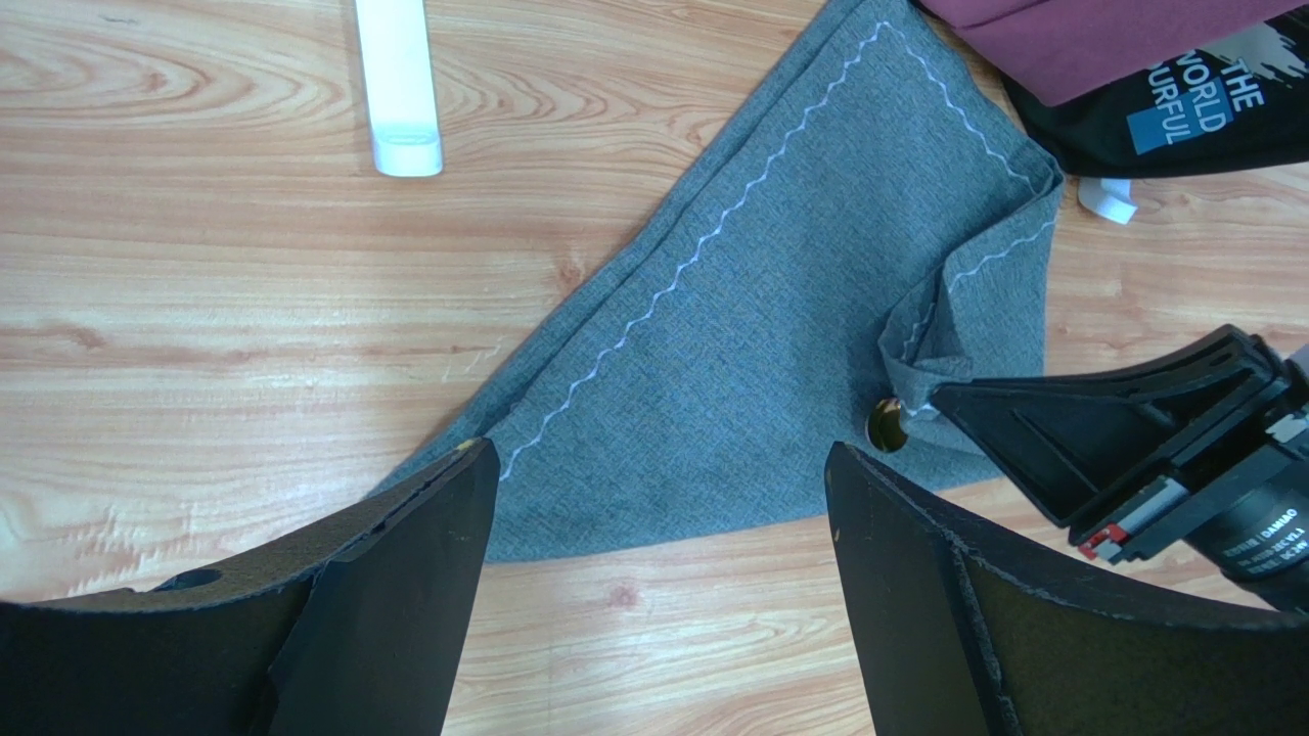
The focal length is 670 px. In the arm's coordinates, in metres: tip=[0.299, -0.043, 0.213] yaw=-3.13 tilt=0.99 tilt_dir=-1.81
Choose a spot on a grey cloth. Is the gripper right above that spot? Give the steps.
Grey cloth: pixel (824, 284)
Spot straight below the gripper: (522, 434)
Error right in the image ≈ 0.182 m
Error up in the image ≈ 0.093 m
Image right, in the arm's axes = (cos(yaw), sin(yaw)) = (cos(-3.13), sin(-3.13)) = (-1.000, -0.012)
Image up, in the arm's axes = (-sin(yaw), cos(yaw)) = (0.012, -1.000)
Move = error right × image right + error up × image up = 0.182 × (-1.000, -0.012) + 0.093 × (0.012, -1.000) = (-0.181, -0.095) m
Goal = tip + move = (0.299, -0.043) + (-0.181, -0.095) = (0.118, -0.138) m
Distance to move = √((-0.181)² + (-0.095)²) = 0.204 m
Lined up (within 0.02 m)? 0.204 ≥ 0.02, so no
